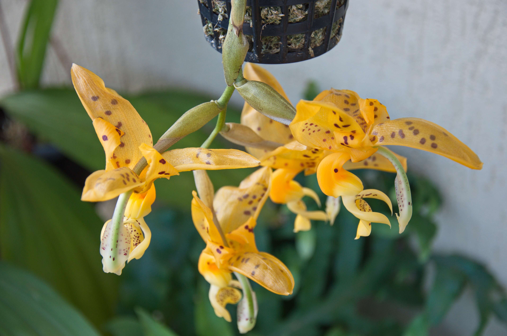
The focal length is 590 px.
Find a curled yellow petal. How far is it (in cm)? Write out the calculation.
Location: (425, 139)
Edges: (374, 126), (478, 156)
Apparent span = sqrt((478 - 374)**2 + (156 - 126)**2) = 108 px
Physical span ~ 6.0 cm
Depth = focal length * physical span / apparent span = 590 * 6.0 / 108 = 32.8 cm
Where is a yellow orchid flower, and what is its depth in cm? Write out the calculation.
Location: (122, 161)
Edges: (89, 70), (147, 246)
Apparent span = sqrt((147 - 89)**2 + (246 - 70)**2) = 185 px
Physical span ~ 10.9 cm
Depth = focal length * physical span / apparent span = 590 * 10.9 / 185 = 34.8 cm
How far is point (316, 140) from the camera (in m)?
0.346
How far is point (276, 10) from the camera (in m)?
0.353
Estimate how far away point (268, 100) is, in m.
0.337
